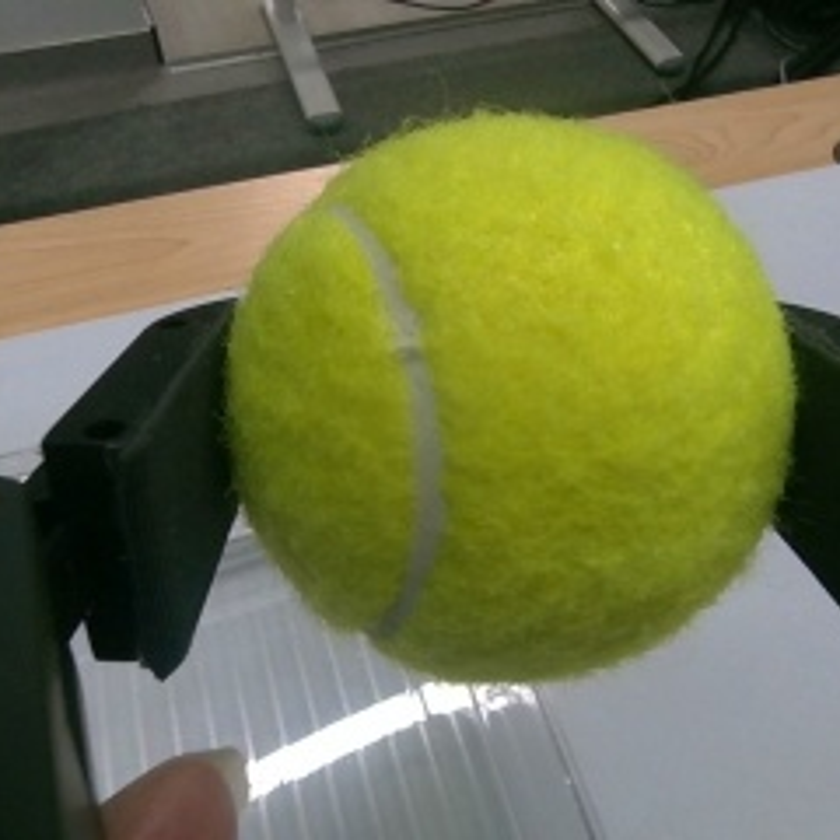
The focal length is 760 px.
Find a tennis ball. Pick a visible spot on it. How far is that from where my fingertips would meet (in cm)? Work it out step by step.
Where the fingertips would meet: at (481, 387), depth ≈ 10.8 cm
Tennis ball: at (512, 369), depth ≈ 6.0 cm
Forward = object depth - fingertip depth = 6.0 - 10.8 = -4.8 cm
Right of the fingertips ≈ 0.0 cm
Down from the fingertips ≈ 0.1 cm
Straight-line distance = sqrt(forward^2 + right^2 + down^2) = sqrt((-4.8)^2 + 0.0^2 + 0.1^2) = 4.8 cm
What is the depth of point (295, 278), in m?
0.067
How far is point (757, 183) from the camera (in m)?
0.408
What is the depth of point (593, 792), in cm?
22.9
